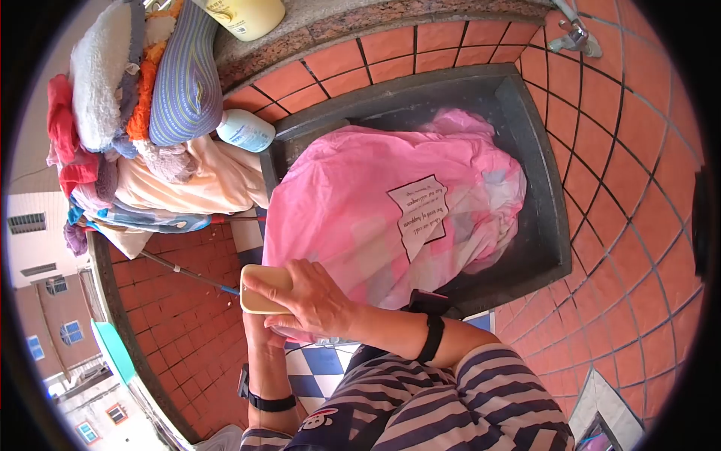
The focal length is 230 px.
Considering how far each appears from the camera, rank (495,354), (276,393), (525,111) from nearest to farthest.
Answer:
1. (495,354)
2. (276,393)
3. (525,111)

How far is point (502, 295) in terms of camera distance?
44.7 centimetres

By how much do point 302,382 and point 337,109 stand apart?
5.543ft

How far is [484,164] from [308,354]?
1.44 metres

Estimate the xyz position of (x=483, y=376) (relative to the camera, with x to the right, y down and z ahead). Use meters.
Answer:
(0.150, 0.182, 0.201)

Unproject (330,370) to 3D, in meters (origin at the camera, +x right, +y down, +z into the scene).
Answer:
(-0.195, 0.997, 1.351)

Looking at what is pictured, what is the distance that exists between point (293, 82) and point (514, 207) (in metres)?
0.59

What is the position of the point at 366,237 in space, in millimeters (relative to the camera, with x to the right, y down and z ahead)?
(14, 22, 417)

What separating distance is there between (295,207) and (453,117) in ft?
1.48

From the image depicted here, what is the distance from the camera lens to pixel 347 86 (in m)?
0.44

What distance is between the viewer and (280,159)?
0.57 m

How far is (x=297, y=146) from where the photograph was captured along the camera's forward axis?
1.792ft

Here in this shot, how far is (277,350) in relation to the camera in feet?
1.01

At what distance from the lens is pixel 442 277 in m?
0.49

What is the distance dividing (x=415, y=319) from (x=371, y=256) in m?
0.15

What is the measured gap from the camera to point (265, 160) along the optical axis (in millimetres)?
518

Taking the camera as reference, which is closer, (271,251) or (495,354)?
(495,354)

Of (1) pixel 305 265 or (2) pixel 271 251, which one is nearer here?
(1) pixel 305 265

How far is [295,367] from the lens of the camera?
131.9 centimetres

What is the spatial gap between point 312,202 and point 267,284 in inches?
7.35

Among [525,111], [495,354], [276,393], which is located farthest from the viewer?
[525,111]

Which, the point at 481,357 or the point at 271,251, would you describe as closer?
the point at 481,357

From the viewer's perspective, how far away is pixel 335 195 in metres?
0.43
